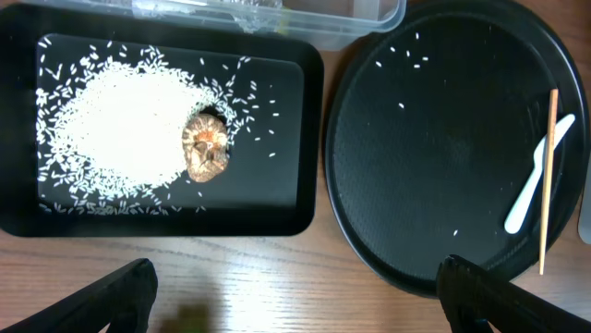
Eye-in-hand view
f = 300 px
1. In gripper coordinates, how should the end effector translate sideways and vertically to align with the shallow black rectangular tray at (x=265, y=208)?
Left 1.4 inches, down 4.4 inches
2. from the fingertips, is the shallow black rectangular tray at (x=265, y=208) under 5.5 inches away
No
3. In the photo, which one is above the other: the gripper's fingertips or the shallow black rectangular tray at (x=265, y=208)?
The shallow black rectangular tray at (x=265, y=208)
